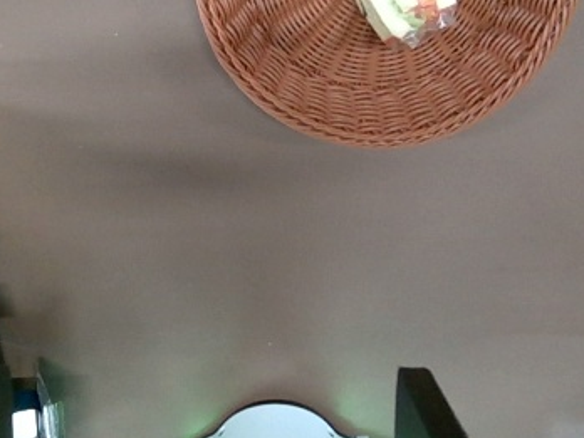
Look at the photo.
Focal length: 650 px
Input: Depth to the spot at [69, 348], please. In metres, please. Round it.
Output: The depth is 0.71 metres.
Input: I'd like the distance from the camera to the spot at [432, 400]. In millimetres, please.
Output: Roughly 134 millimetres.
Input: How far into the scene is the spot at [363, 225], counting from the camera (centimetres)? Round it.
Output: Estimated at 64 centimetres.
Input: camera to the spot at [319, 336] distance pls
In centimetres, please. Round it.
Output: I'd estimate 71 centimetres.
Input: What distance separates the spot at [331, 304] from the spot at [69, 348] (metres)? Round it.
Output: approx 0.29 metres
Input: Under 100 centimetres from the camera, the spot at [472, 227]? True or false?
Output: true
